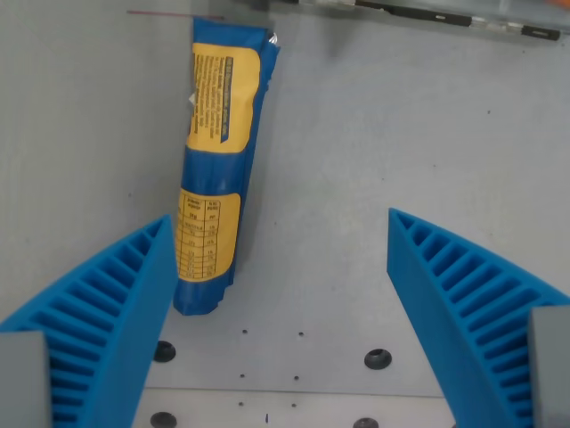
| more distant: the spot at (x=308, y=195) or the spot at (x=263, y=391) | the spot at (x=263, y=391) |
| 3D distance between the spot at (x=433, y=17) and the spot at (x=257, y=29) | 82mm |
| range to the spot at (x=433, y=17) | 252mm |
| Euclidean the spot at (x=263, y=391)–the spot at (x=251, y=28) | 236mm |
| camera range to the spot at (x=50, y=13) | 255mm |
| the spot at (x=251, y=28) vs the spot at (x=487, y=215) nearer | the spot at (x=251, y=28) |
